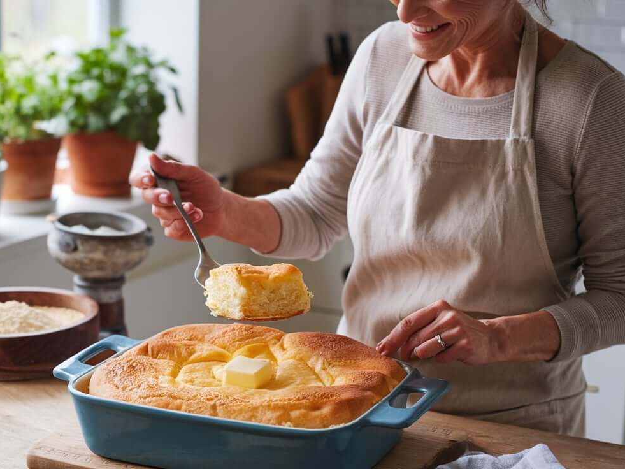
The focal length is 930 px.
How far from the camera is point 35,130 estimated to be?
233 centimetres

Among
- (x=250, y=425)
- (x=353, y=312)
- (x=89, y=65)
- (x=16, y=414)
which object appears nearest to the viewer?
(x=250, y=425)

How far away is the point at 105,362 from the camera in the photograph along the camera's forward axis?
1243 mm

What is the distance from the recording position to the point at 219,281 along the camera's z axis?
132 cm

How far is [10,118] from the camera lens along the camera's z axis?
227 cm

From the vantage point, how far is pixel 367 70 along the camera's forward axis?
1.64 m

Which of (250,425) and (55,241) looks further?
(55,241)

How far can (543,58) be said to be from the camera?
1514mm

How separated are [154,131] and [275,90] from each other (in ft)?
2.49

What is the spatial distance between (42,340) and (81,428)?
35cm

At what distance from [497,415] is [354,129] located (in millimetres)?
553

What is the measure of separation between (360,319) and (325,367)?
361mm

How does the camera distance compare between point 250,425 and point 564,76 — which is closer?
point 250,425

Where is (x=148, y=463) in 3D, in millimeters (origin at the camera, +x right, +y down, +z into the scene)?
(-207, 289, 1167)

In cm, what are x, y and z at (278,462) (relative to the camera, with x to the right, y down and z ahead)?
(-4, 27, 111)

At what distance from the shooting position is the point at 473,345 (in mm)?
1320

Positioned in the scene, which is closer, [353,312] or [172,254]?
[353,312]

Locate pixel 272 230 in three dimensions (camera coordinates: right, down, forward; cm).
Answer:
(-7, -1, 168)

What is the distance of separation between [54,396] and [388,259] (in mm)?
593

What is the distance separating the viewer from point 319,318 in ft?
9.94

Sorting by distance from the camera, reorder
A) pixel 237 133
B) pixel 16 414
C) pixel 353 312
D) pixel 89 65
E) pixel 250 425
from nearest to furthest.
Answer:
pixel 250 425 → pixel 16 414 → pixel 353 312 → pixel 89 65 → pixel 237 133

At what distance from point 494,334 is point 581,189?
27cm

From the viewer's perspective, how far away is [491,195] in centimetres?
148
